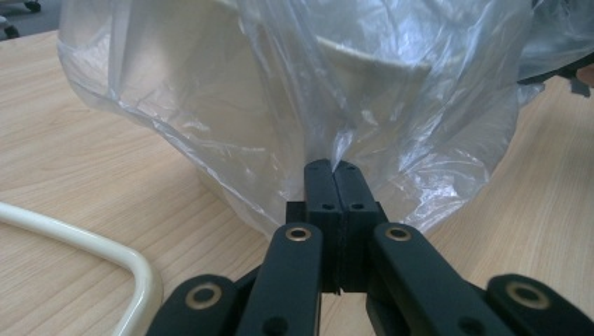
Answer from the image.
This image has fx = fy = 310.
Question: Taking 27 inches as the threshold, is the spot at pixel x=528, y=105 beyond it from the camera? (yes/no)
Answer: no

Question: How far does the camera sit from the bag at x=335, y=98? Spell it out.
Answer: five inches

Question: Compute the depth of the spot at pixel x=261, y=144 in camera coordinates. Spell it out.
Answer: six inches

